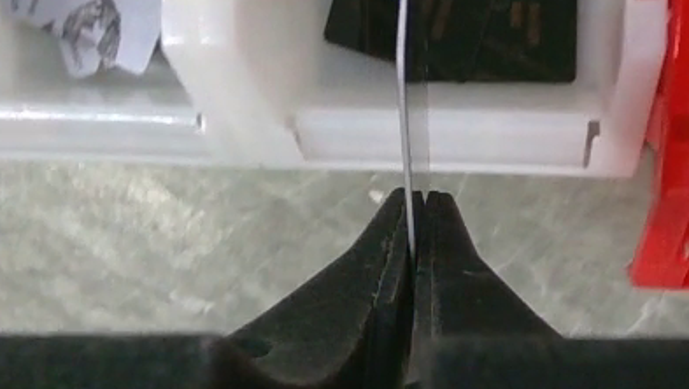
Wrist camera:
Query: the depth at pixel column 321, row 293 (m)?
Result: 0.094 meters
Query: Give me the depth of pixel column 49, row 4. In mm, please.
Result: 289 millimeters
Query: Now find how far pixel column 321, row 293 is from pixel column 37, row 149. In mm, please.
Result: 207 millimeters
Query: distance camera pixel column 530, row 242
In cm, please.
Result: 27.3 centimeters
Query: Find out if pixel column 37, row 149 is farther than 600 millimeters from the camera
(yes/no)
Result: no
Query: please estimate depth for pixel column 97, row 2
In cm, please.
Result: 28.3 centimeters
